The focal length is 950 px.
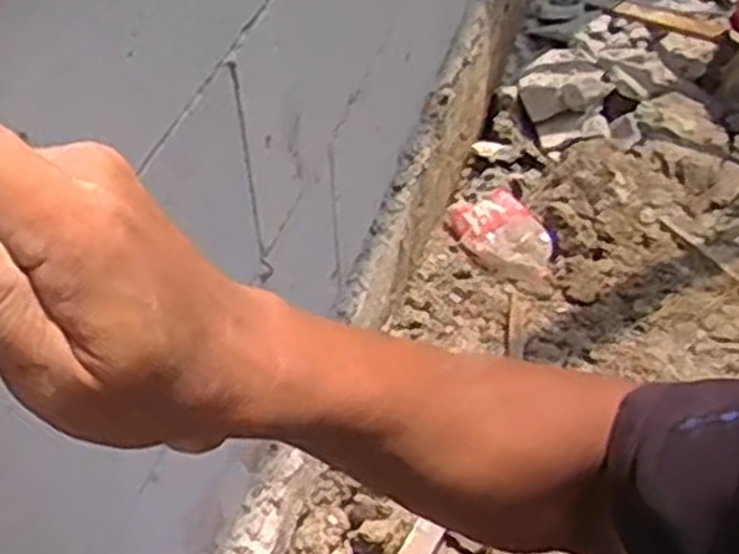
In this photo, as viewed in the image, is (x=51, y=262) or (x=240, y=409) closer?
(x=51, y=262)

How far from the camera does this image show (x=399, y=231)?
1.124 meters

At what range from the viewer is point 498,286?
1278mm

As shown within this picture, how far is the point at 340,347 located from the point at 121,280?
11.5 cm

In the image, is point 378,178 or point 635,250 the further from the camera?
point 635,250

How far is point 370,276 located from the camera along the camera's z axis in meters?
1.064

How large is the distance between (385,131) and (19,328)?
0.899 metres

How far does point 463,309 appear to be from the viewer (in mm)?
1246

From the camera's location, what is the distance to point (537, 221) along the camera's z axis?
132.5 cm

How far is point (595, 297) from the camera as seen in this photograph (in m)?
1.235

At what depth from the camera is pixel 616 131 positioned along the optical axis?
1.448 m

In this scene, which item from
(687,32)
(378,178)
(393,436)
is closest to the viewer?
(393,436)

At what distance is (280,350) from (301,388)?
1.5 centimetres

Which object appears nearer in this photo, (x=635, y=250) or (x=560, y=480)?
(x=560, y=480)

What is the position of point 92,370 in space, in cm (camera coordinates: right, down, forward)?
(-7.5, 2.6, 26.1)

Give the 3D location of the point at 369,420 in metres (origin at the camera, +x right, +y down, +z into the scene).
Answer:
(0.000, 0.053, 0.350)

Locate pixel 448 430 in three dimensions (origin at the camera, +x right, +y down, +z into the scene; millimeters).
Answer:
(31, 61, 374)

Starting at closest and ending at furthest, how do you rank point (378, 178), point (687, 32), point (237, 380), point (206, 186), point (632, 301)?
point (237, 380) < point (206, 186) < point (378, 178) < point (632, 301) < point (687, 32)

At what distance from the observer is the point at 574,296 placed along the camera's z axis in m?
1.240

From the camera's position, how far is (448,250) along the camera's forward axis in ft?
4.399

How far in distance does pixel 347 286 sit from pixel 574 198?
468 mm

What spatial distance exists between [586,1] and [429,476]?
4.796ft

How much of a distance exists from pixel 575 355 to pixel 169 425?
3.129 feet
